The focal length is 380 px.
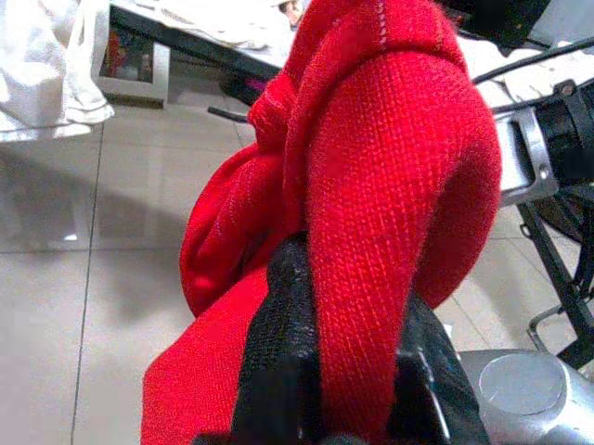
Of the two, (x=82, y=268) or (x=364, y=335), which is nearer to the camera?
(x=364, y=335)

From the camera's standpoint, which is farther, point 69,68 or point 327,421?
point 69,68

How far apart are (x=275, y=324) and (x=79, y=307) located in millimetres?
958

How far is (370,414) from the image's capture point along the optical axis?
5.7 cm

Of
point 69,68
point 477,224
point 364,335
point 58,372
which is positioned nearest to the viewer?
point 364,335

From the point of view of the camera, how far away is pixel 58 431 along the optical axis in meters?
0.691

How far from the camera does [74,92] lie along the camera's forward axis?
0.380 m

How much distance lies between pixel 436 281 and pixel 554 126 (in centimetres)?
17.0

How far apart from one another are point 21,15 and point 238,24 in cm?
21.6

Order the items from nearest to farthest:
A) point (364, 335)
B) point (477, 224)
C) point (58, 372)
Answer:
1. point (364, 335)
2. point (477, 224)
3. point (58, 372)

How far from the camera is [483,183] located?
69 mm

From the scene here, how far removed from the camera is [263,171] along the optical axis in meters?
0.109

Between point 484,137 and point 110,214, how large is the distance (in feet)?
3.820

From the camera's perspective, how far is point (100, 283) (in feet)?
2.990

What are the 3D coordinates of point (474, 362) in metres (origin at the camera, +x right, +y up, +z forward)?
(0.148, -0.119, 0.323)

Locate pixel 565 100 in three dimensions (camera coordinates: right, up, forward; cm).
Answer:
(14.3, 6.6, 20.5)

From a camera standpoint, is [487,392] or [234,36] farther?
[234,36]

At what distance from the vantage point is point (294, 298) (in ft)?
0.203

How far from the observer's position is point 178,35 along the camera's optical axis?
39.9 cm

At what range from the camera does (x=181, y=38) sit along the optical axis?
39.9cm

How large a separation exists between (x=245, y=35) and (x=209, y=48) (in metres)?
0.058

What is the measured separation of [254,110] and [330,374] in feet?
0.250

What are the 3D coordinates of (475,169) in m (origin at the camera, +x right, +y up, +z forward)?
(0.030, 0.009, 0.066)
